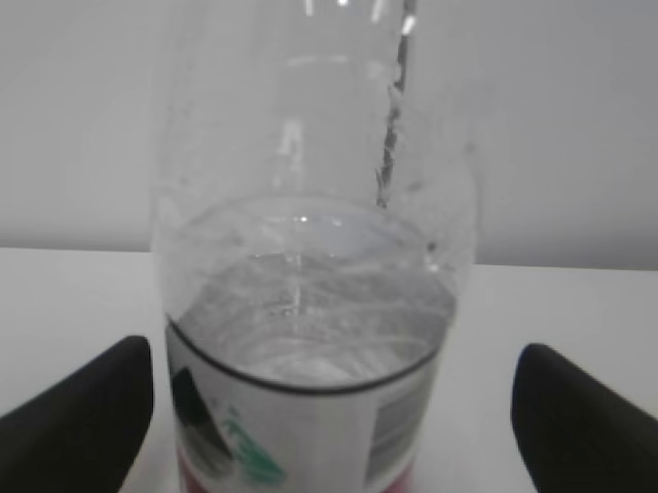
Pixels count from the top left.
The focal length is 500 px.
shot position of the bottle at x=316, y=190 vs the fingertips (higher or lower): higher
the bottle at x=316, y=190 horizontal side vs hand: left
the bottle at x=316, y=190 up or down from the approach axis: down
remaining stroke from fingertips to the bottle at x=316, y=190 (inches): 8.9
